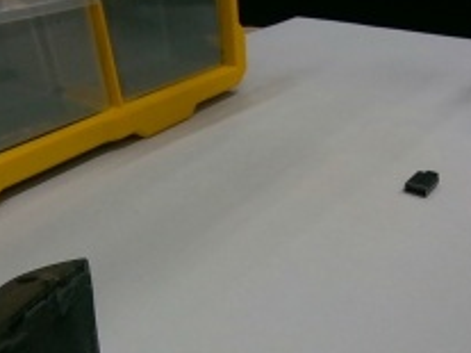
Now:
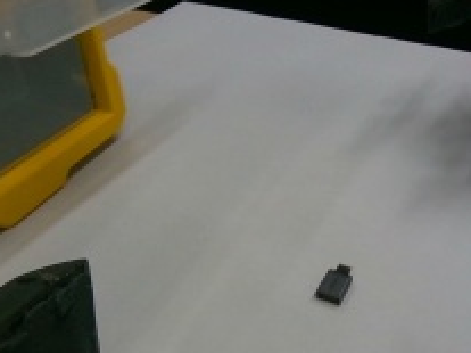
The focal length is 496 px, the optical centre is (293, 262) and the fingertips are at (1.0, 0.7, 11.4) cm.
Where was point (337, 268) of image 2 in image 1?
[425, 172]
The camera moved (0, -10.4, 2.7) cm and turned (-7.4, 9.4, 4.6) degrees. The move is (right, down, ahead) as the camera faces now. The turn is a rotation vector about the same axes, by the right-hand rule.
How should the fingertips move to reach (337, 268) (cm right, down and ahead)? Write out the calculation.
Same point in image 1: (425, 172)
Lens distortion: small
Corrected for the turn = (425, 172) rotated by (7.4, -9.4, -4.6) degrees = (334, 100)
Parallax in y = 100 - 268 = -168 px
Pixels from centre = 100 - 262 = -162 px
Depth = (focal length * move down - pixels from centre * move ahead) / parallax = (496 * (-10.4) - (-162) * 2.7) / (-168) = (-5158.4 - (-437.4)) / (-168) = -4721 / (-168) = 28.1 cm
Right of the camera = (x - centre x) * depth / focal length = (337 - 293) * 28.1 / 496 = 2.5 cm
Down from the camera = (y - centre y) * depth / focal length = (268 - 262) * 28.1 / 496 = 0.3 cm
Offset = (right, down, depth) - fingertips = (2.5, 0.3, 28.1) - (1.0, 0.7, 11.4) = (1.5, -0.4, 16.7) cm
Between the fingers? no
